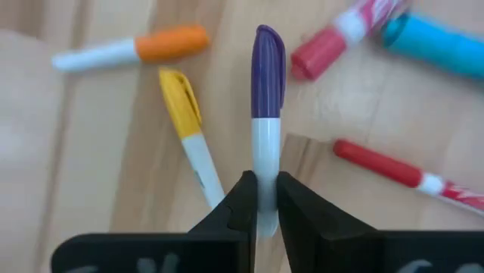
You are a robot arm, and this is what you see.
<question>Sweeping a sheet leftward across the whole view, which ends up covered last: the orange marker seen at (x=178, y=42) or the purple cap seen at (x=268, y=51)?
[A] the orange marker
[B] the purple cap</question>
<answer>A</answer>
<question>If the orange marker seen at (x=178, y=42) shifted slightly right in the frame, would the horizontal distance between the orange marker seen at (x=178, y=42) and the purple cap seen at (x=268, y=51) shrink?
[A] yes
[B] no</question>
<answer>A</answer>
